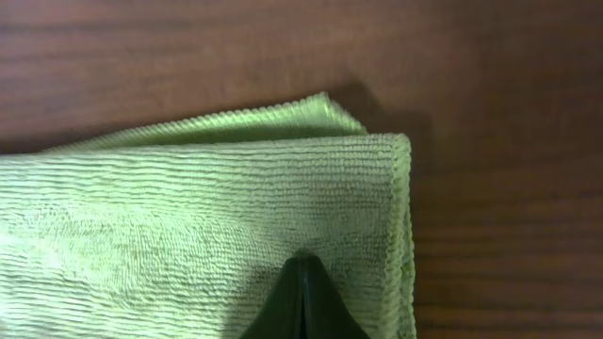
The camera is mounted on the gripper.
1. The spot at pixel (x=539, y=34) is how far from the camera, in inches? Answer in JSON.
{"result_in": 3.9}
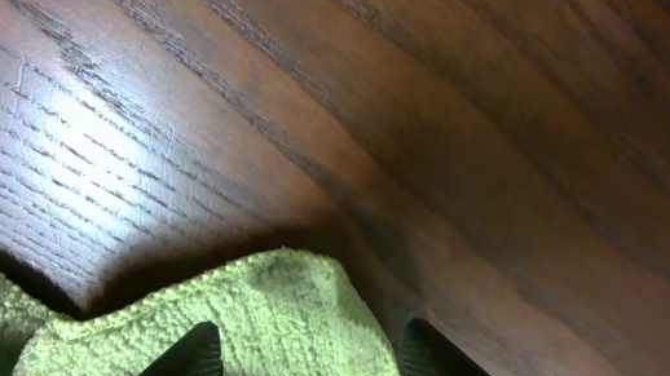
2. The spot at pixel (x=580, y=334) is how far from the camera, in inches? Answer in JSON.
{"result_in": 5.0}
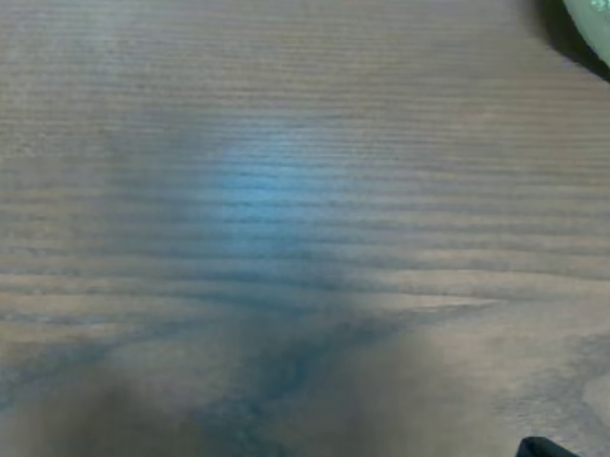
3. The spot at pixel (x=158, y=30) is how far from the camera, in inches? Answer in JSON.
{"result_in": 10.0}
